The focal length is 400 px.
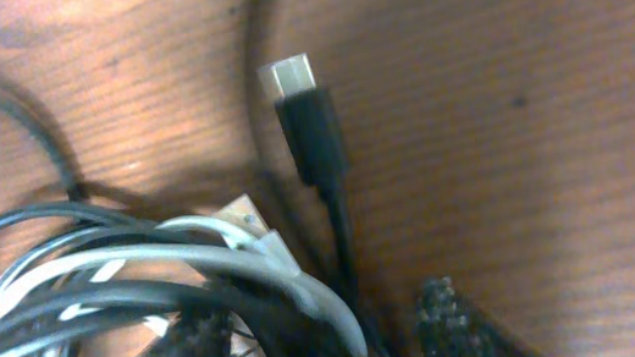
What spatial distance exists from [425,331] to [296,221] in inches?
1.86

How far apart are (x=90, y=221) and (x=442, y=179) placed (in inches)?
4.14

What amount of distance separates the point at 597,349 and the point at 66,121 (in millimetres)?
166

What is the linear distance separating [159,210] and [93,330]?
0.124 ft

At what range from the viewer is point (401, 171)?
0.10m

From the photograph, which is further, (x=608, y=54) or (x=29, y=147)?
(x=29, y=147)

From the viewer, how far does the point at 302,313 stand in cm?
9.7

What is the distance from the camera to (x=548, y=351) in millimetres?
91

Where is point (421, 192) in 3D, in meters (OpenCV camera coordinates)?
(0.027, 0.004, 0.101)

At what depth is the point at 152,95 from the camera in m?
0.12

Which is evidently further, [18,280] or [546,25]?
[18,280]

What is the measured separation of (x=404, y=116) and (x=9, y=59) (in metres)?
0.14

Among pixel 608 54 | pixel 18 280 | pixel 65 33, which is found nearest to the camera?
pixel 608 54

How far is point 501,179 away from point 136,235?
0.319ft

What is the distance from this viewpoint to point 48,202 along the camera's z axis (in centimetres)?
12.7

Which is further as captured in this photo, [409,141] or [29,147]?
[29,147]

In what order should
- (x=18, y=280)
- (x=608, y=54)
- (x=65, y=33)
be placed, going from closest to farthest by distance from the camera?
(x=608, y=54) < (x=18, y=280) < (x=65, y=33)

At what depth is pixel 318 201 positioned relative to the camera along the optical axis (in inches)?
4.26

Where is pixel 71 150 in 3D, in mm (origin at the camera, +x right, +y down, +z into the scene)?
(-83, -9, 133)

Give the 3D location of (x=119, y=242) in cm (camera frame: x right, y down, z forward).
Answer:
(-5.6, 1.8, 11.0)

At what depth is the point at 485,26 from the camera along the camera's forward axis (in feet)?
0.33

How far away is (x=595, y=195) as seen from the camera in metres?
0.09

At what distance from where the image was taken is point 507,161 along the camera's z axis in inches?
3.79
